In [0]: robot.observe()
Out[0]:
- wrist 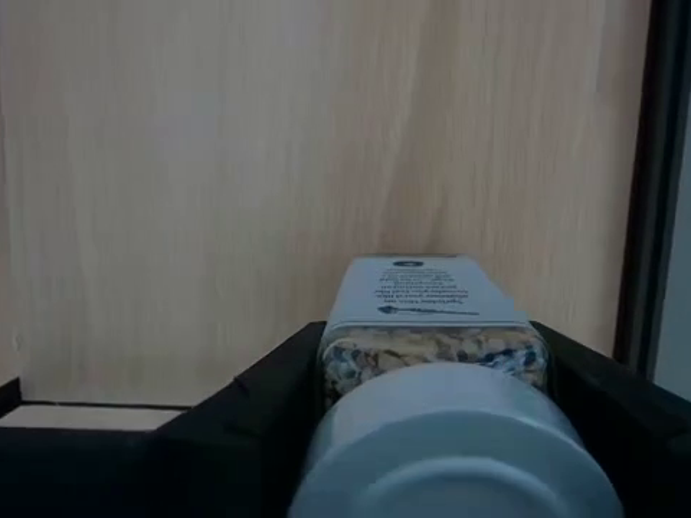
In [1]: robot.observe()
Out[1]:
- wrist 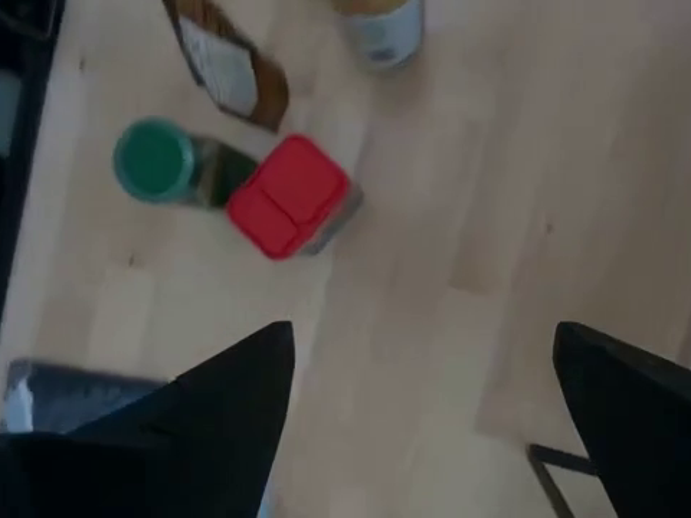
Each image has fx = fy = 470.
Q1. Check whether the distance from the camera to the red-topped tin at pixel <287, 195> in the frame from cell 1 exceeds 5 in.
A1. yes

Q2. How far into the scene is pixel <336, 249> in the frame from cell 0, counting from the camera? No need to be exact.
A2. 6 in

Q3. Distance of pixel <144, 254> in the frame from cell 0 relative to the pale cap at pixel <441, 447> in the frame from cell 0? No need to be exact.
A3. 5 in

